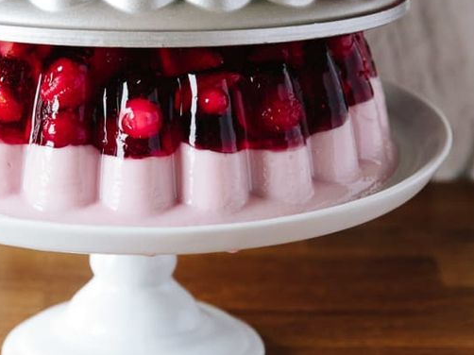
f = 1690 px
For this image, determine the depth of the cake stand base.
90.6 cm
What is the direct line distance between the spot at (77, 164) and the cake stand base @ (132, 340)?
13.3 cm
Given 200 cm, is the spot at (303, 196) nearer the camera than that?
Yes
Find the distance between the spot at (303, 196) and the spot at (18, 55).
15.8 cm
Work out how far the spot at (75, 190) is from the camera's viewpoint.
82.2 cm
